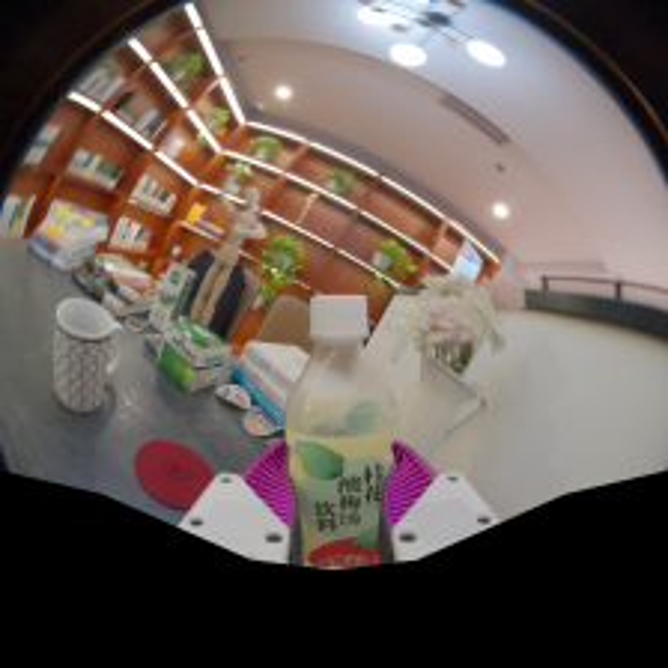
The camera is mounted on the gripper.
Of the bottle at pixel (341, 442) and the point at (198, 192), the lower depth value goes to the bottle at pixel (341, 442).
The estimated distance from the red coaster at pixel (174, 472) to the bottle at pixel (341, 442) is 21 centimetres.
Seen from the camera, the point at (266, 442) lies at a depth of 34 centimetres.
